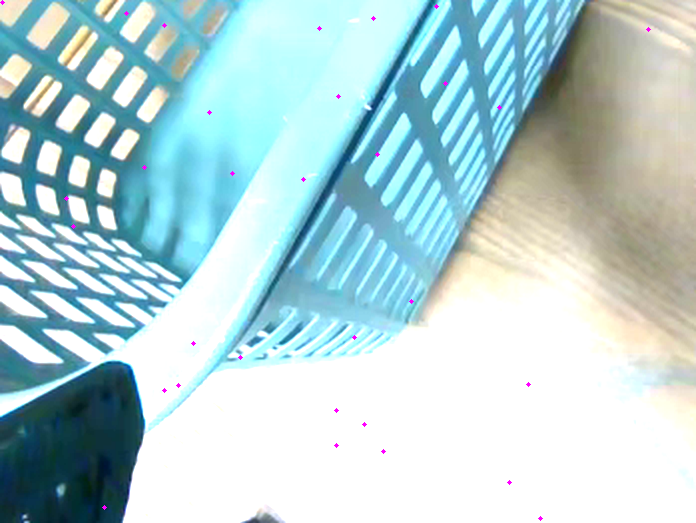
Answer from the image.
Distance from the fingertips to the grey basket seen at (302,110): 3.0 in.
